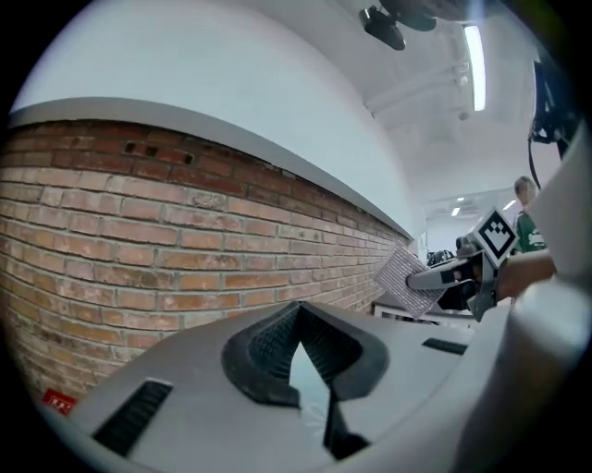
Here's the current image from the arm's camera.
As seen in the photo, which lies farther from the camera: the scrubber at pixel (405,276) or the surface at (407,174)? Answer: The surface at (407,174), it's more distant.
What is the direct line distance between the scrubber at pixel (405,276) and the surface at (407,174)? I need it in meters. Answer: Best guess: 3.126 meters.
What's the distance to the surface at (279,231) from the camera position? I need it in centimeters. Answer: The depth is 50.6 centimeters.
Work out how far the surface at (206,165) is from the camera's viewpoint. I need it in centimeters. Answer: Close to 35.7 centimeters.
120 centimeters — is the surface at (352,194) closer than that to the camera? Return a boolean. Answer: true
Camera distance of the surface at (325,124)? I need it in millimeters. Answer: Somewhere near 528 millimeters.
